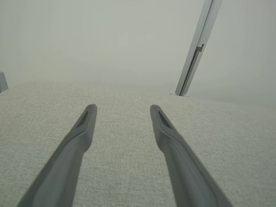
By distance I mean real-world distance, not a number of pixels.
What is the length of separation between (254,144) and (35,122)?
443mm

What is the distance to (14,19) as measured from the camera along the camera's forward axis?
1.938 feet

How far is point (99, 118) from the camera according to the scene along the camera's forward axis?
29.3 centimetres

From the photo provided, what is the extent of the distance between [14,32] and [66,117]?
686 mm

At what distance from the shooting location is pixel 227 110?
42.5 centimetres

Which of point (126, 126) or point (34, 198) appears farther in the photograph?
point (126, 126)

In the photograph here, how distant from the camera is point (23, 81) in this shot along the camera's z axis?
0.762 m

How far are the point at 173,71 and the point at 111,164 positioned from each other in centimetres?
61.8

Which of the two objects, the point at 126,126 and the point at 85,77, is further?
the point at 85,77

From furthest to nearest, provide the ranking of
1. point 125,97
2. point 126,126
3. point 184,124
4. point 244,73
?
point 244,73
point 125,97
point 184,124
point 126,126

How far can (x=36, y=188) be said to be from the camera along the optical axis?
5.1 centimetres

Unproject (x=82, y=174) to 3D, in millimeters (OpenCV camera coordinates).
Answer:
(-74, 96, 187)

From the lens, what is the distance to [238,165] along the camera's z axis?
0.249 meters

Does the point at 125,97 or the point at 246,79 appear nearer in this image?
the point at 125,97

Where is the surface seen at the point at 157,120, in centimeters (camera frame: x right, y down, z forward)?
(1.2, 1.0, 8.7)

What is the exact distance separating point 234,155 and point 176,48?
534mm

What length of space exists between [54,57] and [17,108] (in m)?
0.501

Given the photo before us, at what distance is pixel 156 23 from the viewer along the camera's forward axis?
609 millimetres

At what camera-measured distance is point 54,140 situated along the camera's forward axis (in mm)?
225

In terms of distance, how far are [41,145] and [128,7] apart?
609 mm

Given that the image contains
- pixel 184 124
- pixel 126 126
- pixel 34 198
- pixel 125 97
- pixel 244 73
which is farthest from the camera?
pixel 244 73

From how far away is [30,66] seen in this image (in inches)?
28.06

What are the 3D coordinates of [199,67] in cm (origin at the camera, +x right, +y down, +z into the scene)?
(30.3, -18.2, 71.4)
